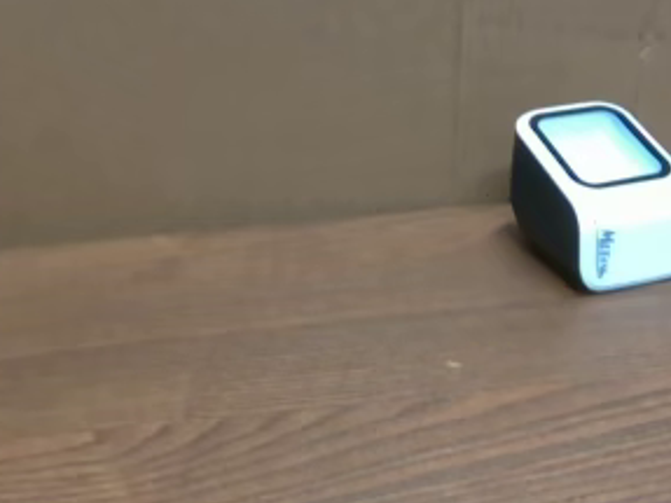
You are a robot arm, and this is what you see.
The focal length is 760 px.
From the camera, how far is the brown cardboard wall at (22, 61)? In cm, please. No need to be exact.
Close to 59 centimetres.
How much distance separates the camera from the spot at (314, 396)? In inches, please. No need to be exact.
I'd estimate 16 inches.
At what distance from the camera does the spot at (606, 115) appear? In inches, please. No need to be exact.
Approximately 22 inches.
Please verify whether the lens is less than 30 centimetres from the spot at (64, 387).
no
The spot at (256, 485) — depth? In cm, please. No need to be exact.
35 centimetres.
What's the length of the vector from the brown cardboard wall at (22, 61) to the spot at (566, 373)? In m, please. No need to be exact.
Best guess: 0.46 metres.
